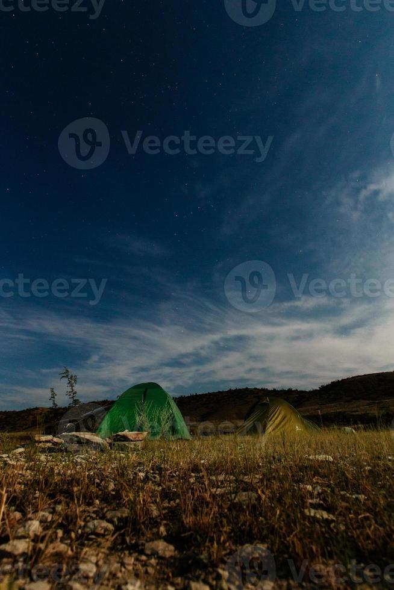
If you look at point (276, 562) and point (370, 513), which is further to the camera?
point (370, 513)

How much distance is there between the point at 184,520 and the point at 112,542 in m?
0.60

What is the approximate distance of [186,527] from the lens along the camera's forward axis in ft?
8.64

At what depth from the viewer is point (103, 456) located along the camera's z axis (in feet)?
17.6

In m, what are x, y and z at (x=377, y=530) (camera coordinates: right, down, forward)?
(1.41, 1.85, 2.46)

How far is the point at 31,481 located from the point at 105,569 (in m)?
1.83

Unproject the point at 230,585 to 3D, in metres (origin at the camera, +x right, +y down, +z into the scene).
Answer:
(0.22, 1.87, 2.02)

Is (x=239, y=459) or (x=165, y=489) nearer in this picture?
(x=165, y=489)

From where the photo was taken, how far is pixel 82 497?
3195mm

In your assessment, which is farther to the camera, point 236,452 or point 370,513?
point 236,452

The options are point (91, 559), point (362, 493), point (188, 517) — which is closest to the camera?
point (91, 559)

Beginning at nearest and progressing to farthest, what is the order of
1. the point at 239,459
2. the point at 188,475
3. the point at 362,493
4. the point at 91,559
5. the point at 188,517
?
the point at 91,559, the point at 188,517, the point at 362,493, the point at 188,475, the point at 239,459

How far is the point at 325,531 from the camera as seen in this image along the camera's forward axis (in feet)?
8.23

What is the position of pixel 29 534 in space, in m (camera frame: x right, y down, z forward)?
(-1.25, 1.80, 2.35)

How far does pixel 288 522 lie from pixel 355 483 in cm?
155

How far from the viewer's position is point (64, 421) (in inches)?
600

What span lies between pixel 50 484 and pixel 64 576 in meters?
1.58

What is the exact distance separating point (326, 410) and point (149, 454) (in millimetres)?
22445

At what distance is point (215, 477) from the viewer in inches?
156

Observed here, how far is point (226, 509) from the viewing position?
2891mm

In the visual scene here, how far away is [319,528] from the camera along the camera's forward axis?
250cm

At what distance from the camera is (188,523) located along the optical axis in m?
2.65

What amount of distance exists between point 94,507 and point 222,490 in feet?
4.39
